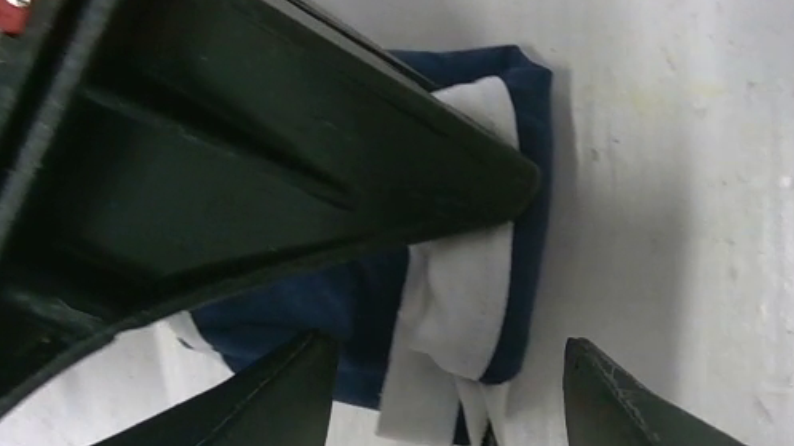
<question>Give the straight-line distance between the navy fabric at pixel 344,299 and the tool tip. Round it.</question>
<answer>3 cm</answer>
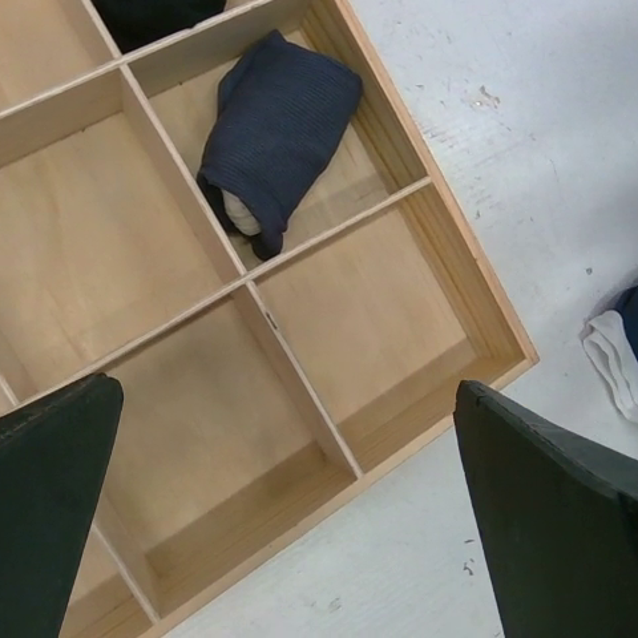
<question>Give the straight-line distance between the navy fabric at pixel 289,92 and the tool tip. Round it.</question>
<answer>18 cm</answer>
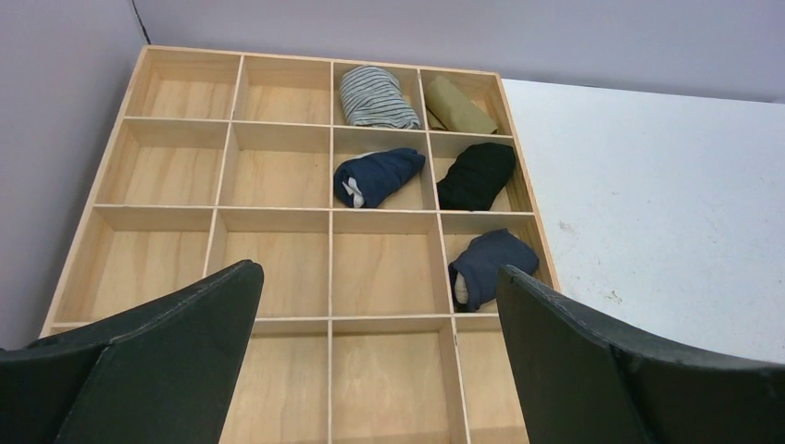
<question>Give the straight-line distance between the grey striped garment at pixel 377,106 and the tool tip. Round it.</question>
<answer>36 cm</answer>
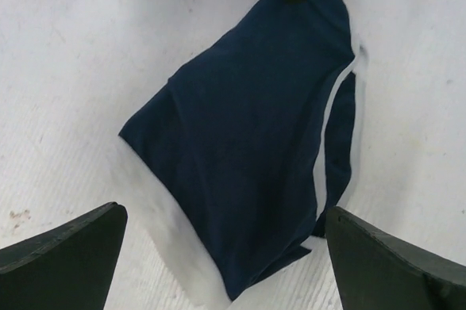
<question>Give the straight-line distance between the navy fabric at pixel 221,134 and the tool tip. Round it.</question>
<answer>10 cm</answer>
